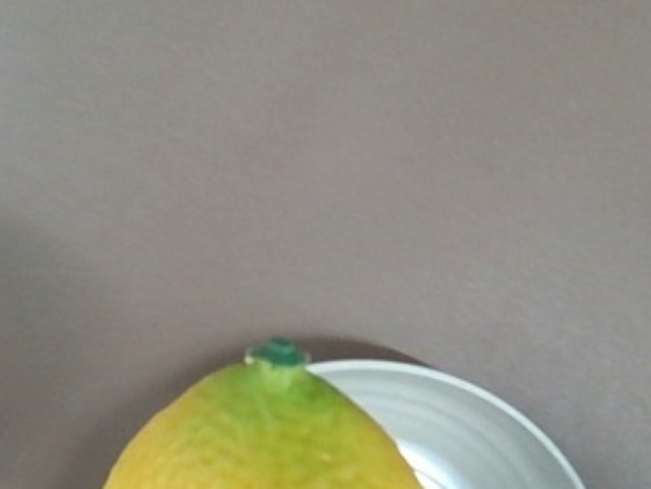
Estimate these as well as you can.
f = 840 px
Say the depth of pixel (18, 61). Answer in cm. 28.2 centimetres
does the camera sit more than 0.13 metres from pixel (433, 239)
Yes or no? yes
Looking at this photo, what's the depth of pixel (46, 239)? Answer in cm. 28.5 centimetres
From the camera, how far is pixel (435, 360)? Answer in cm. 31.1 centimetres
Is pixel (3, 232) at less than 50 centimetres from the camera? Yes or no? yes
